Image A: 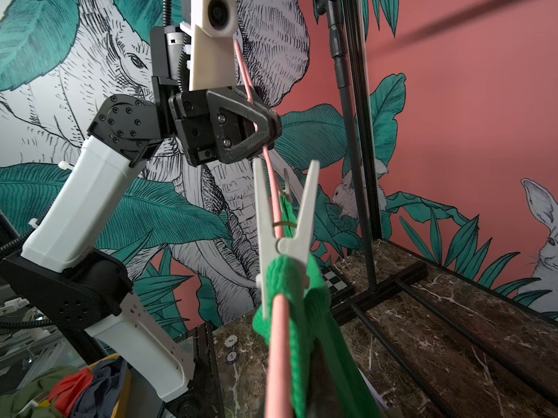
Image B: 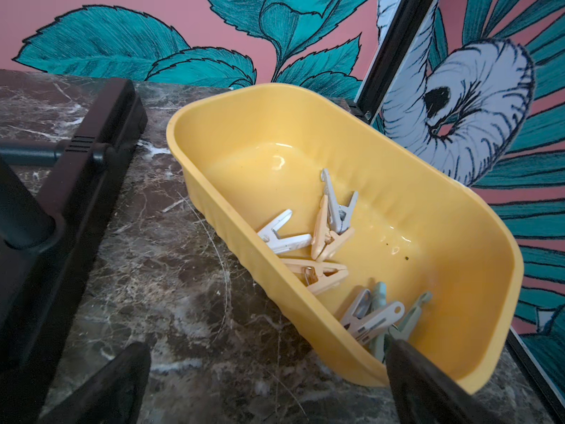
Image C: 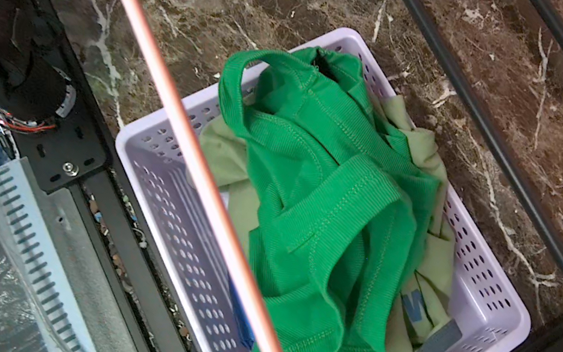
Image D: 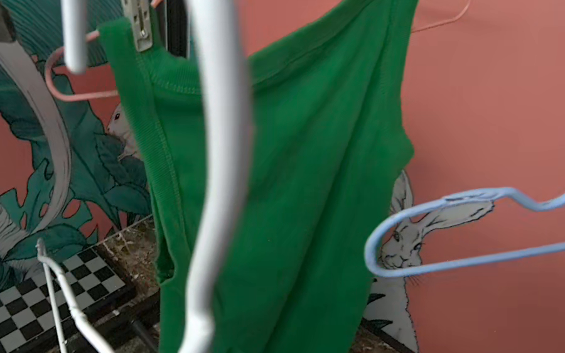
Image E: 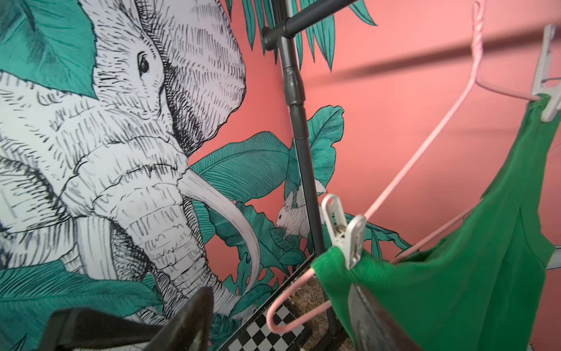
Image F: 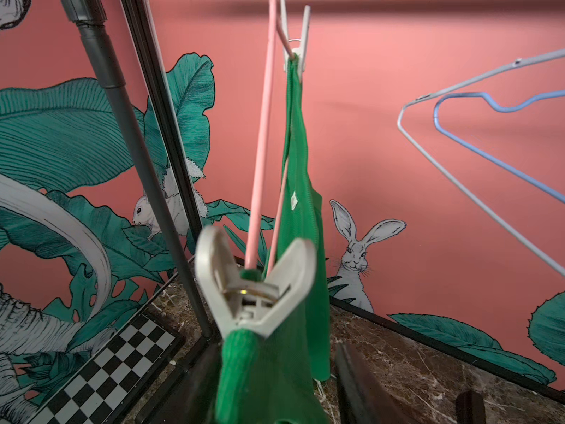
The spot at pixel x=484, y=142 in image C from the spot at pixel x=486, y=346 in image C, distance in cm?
21.6 cm
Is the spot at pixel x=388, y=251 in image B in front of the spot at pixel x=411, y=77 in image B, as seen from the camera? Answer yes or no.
Yes
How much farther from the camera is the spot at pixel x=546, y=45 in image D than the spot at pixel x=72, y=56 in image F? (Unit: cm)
13.9 cm
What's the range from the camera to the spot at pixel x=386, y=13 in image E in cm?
42.6 cm
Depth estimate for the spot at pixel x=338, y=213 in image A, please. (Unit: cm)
89.8 cm
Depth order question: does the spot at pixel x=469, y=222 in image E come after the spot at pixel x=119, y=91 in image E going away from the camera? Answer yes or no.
No
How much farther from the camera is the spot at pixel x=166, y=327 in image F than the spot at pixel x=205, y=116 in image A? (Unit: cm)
35.3 cm
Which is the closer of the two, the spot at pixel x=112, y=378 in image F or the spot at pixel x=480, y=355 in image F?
The spot at pixel x=112, y=378 in image F
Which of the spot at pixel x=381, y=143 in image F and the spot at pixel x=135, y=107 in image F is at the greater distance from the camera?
The spot at pixel x=135, y=107 in image F
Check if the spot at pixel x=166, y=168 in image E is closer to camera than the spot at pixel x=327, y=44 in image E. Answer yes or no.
Yes
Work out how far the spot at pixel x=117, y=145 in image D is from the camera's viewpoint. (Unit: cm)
85.1 cm
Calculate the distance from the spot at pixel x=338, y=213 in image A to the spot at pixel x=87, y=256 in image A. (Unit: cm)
74.3 cm
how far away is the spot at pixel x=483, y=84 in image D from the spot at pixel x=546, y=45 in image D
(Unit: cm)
7.0 cm
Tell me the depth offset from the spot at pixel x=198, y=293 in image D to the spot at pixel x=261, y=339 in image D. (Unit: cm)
44.0 cm
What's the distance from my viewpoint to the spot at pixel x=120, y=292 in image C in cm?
46.8 cm
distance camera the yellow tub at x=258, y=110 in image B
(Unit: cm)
24.7 cm
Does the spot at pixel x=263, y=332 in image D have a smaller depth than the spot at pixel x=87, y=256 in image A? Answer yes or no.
No
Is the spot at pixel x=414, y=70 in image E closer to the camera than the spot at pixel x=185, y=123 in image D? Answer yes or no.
No
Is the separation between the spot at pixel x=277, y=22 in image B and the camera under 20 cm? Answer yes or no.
No
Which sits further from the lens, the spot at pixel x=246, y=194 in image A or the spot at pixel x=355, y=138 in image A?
The spot at pixel x=246, y=194 in image A
